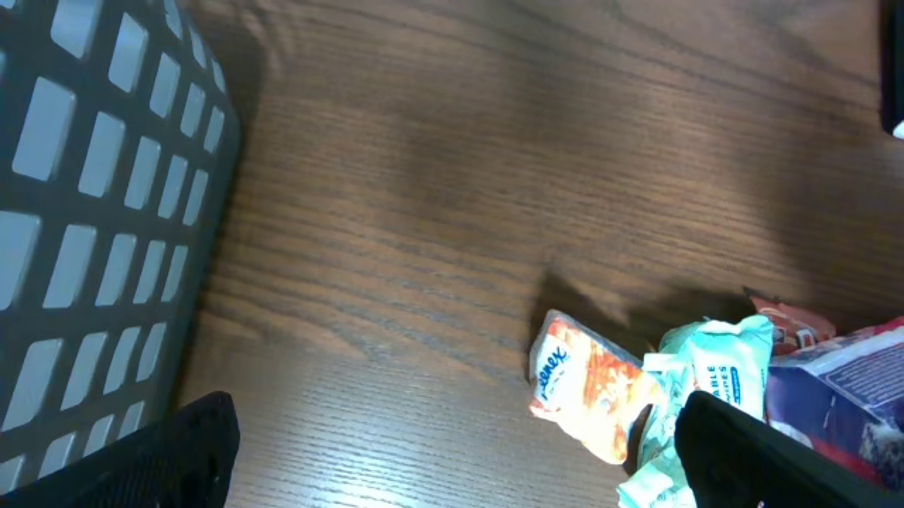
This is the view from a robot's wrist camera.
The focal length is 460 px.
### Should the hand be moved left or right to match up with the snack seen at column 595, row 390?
Should be right.

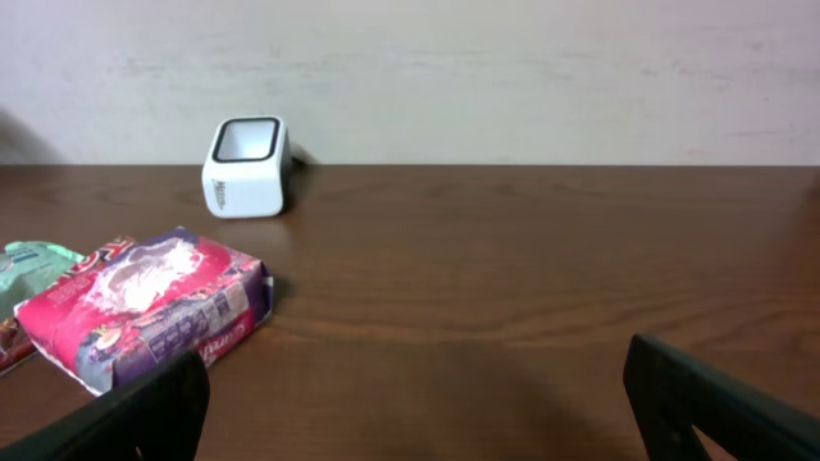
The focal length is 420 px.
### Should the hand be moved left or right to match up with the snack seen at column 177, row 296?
Should be left.

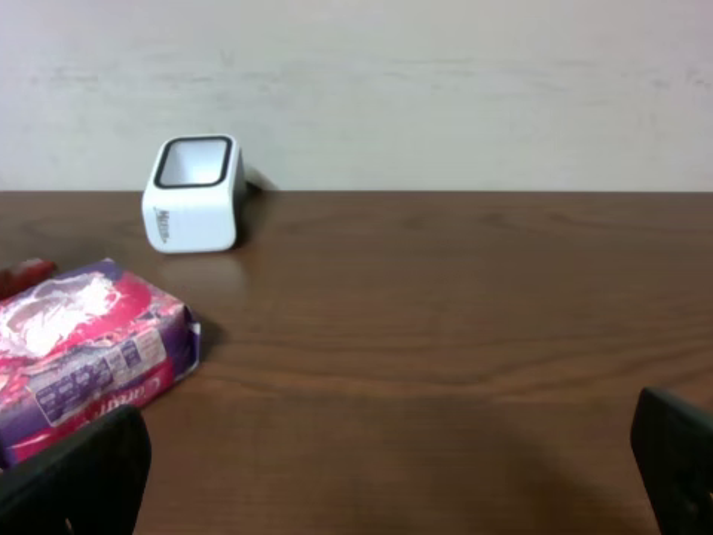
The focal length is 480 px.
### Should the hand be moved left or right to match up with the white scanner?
Should be left.

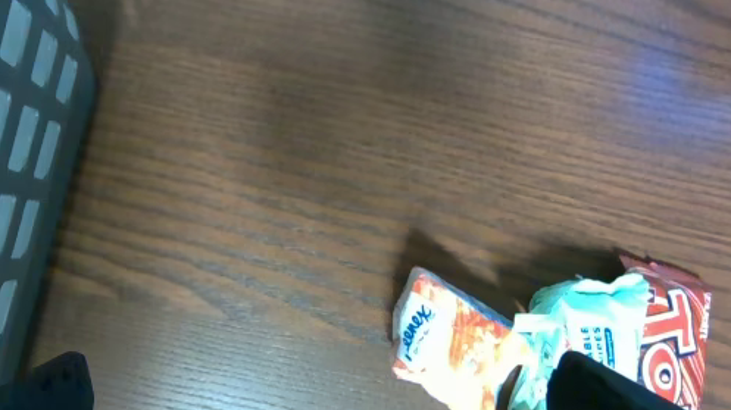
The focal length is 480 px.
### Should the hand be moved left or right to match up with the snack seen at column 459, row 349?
Should be right.

